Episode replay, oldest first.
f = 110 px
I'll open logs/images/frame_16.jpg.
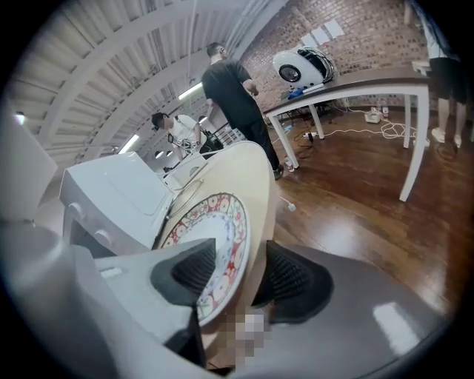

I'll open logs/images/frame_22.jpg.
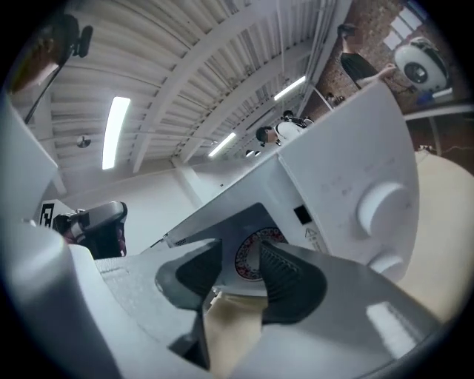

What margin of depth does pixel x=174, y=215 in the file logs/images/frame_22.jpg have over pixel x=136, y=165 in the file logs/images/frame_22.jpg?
62.3 cm
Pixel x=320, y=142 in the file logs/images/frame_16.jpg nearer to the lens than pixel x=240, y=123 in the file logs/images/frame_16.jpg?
no
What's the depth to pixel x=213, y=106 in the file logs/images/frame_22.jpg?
234.5 cm
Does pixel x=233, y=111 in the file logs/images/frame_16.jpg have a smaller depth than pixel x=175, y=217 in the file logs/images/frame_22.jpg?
yes
